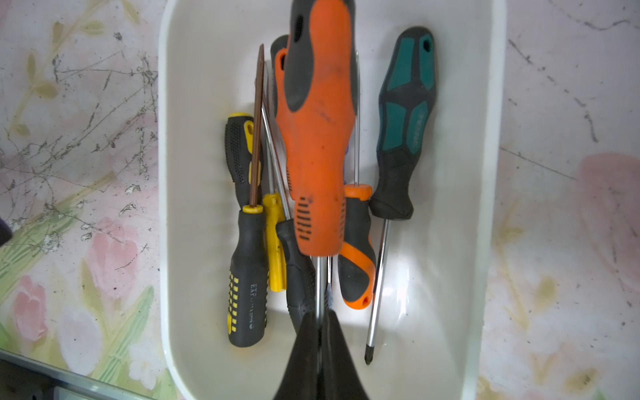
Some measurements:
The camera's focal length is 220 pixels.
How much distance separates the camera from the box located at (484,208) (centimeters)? 9.5 cm
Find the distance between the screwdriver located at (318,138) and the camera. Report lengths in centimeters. 7.2 cm
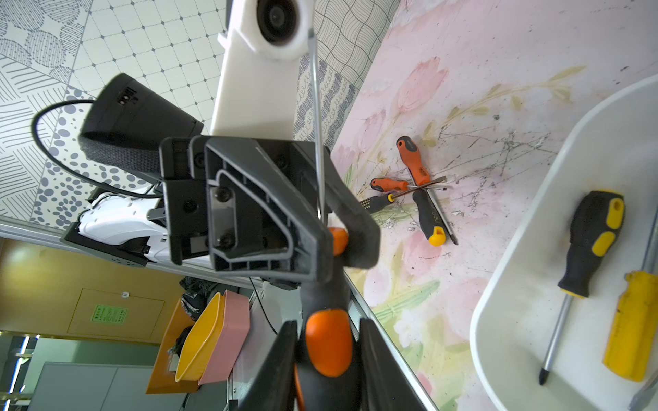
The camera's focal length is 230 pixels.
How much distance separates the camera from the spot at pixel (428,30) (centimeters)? 49.4 cm
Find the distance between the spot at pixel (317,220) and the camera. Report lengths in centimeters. 7.5 cm
